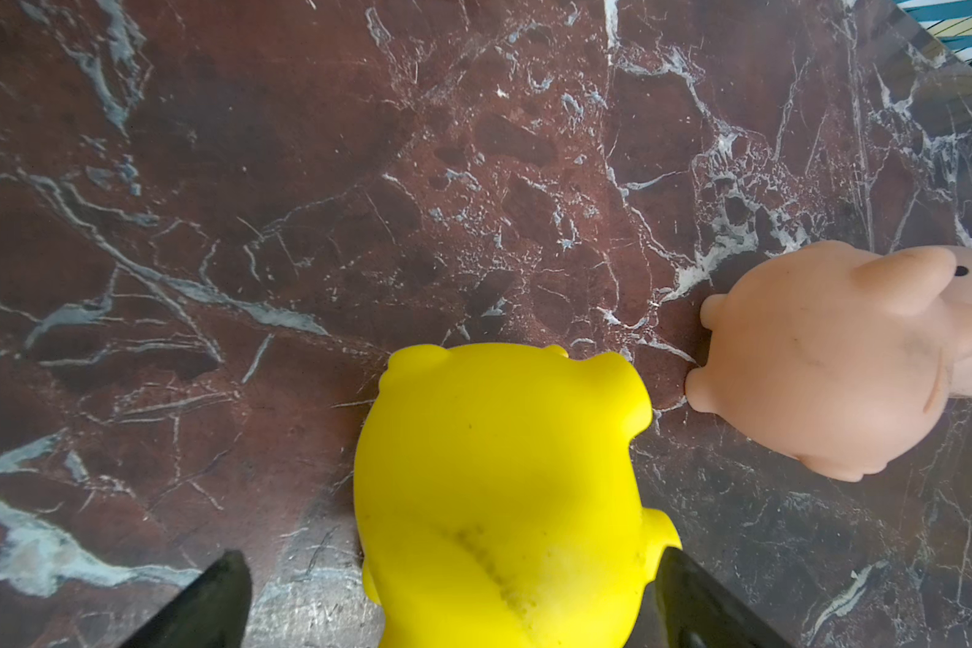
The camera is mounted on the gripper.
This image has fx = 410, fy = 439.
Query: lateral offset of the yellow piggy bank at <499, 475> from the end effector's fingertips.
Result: 0.014 meters right, more or less.
